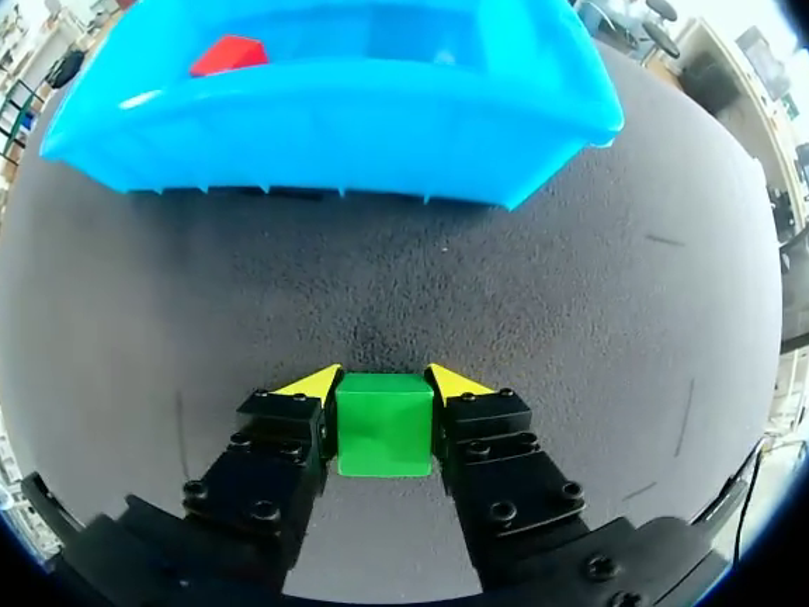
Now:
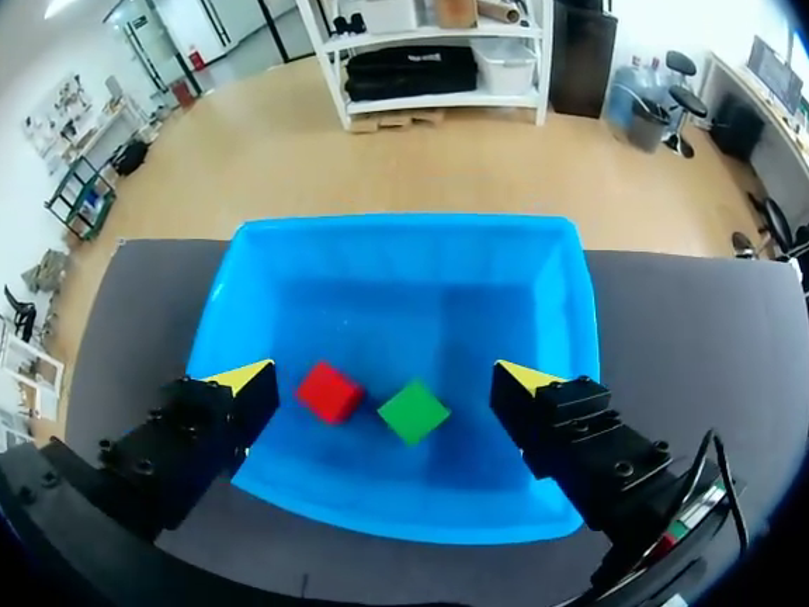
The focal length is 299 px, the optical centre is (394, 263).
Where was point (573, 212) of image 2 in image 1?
hidden
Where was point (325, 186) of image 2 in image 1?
hidden
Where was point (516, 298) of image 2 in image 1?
[454, 24]
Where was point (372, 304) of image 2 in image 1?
[299, 22]
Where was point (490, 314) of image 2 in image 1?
[428, 26]
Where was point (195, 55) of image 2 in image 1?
out of view
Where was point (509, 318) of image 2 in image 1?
[448, 30]
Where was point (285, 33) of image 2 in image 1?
out of view
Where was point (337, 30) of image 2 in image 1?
out of view
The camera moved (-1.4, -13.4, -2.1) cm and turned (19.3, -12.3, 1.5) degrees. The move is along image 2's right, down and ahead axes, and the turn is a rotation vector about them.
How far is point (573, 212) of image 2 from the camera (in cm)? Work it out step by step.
In image 1: hidden, so can't triangulate
Estimated depth ≈ 103.8 cm
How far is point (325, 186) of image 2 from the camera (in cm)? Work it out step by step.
In image 1: hidden, so can't triangulate
Estimated depth ≈ 138.2 cm
